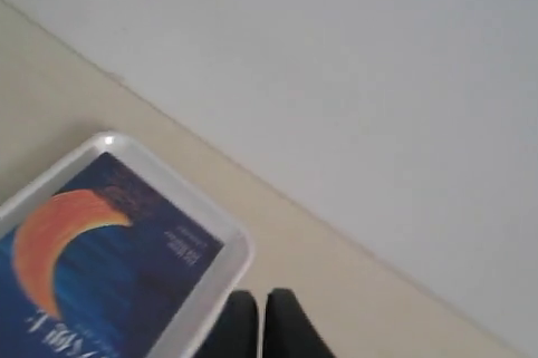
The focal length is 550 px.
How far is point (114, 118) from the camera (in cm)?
57.6
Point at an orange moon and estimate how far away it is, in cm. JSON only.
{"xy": [74, 212], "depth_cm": 48.1}
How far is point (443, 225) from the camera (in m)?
0.58
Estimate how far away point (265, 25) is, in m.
0.49
